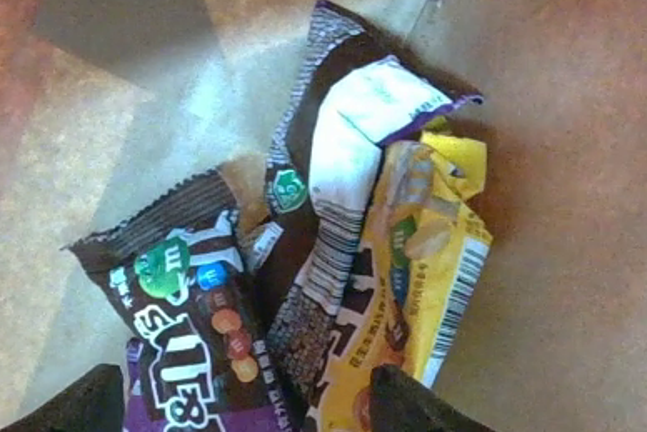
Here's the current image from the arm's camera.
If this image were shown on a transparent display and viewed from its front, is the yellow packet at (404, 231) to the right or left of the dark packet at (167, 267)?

right

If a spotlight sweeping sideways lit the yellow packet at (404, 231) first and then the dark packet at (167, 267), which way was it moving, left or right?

left

